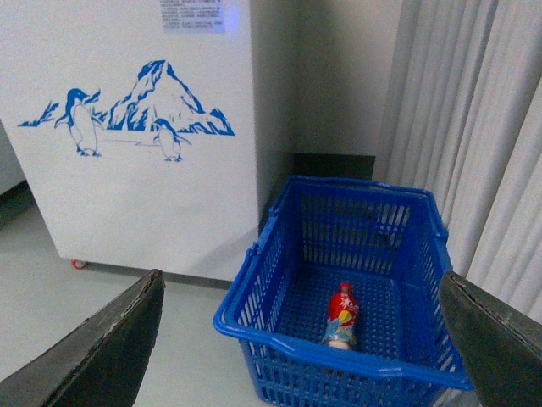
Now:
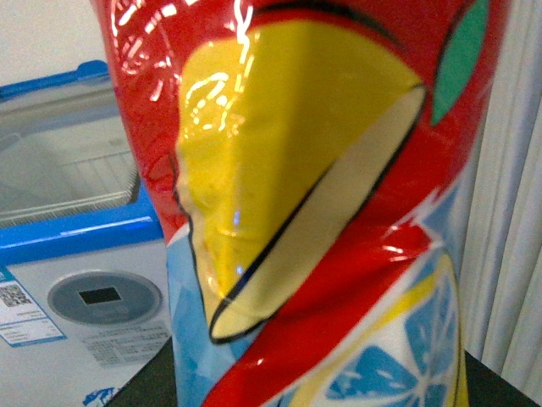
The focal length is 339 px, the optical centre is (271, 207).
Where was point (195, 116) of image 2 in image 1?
out of view
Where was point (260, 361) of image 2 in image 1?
out of view
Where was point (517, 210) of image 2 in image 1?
out of view
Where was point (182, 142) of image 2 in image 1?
out of view
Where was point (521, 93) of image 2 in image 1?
out of view
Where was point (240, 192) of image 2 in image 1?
out of view
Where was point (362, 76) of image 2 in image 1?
out of view
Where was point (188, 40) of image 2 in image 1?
out of view
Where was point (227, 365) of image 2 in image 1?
out of view
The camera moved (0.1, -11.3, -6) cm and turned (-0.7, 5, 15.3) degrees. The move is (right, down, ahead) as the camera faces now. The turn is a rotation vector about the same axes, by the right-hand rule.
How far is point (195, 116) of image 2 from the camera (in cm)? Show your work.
Same point in image 1: out of view, so can't triangulate
Depth ≈ 6.3 cm
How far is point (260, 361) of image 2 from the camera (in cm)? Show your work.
Same point in image 1: out of view, so can't triangulate
Depth ≈ 6.4 cm
